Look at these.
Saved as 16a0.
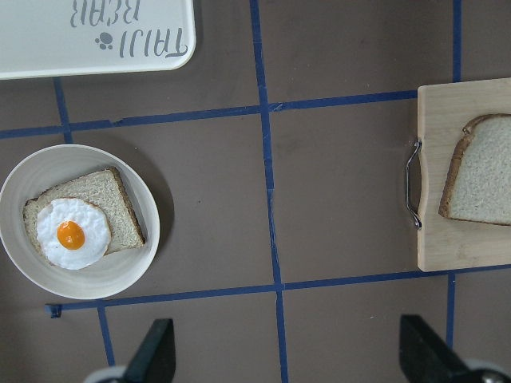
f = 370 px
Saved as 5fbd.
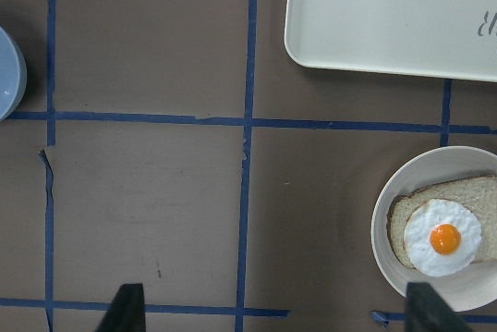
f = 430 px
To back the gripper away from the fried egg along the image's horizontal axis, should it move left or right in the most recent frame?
left
